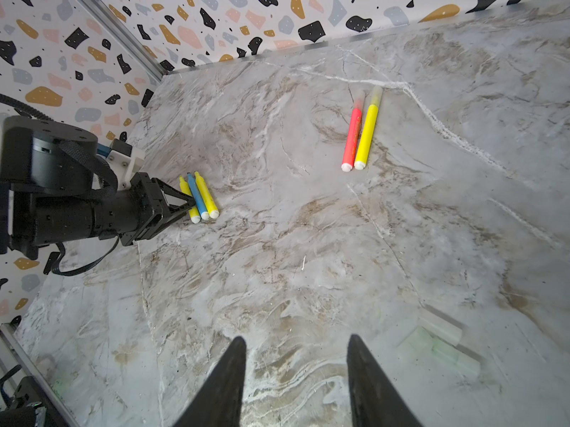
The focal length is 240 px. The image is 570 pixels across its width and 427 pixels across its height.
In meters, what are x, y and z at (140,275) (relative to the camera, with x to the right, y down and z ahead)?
(-0.258, 0.104, 0.446)

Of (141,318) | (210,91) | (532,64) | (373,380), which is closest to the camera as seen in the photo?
(373,380)

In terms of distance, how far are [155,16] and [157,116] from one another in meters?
0.222

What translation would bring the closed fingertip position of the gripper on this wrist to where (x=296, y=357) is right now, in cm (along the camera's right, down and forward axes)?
(1.0, 10.5, 18.2)

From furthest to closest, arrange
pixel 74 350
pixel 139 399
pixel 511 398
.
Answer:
pixel 74 350 > pixel 139 399 > pixel 511 398

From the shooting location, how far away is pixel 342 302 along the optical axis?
0.276 m

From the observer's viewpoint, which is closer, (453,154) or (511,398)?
(511,398)

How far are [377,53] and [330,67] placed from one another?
3.24 inches

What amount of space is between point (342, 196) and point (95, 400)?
470 mm

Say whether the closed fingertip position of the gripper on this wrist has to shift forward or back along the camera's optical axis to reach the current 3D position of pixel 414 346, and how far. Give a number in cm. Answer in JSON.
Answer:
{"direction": "forward", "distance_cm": 13.6}

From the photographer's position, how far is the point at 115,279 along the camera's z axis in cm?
47.1

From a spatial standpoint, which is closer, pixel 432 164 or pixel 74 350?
pixel 432 164

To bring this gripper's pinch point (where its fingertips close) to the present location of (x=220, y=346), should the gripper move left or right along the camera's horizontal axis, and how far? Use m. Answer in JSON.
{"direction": "left", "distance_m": 0.088}

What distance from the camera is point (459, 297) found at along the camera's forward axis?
23.0 cm

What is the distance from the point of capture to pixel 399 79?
0.361 metres

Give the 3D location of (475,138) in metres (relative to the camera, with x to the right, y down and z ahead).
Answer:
(0.232, -0.086, 0.279)

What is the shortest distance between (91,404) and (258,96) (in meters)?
0.566

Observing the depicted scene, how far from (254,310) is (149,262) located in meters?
0.242

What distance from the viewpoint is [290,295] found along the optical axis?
1.008 ft

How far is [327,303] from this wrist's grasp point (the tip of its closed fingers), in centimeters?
20.1

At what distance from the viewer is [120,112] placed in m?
0.722

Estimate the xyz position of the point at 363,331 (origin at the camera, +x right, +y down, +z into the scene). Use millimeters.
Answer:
(85, 119, 256)

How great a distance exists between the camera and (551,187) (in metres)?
0.229

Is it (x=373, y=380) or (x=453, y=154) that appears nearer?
(x=373, y=380)

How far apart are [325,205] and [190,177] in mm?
288

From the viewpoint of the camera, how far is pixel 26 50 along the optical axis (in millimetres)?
558

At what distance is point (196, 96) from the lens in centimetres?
60.7
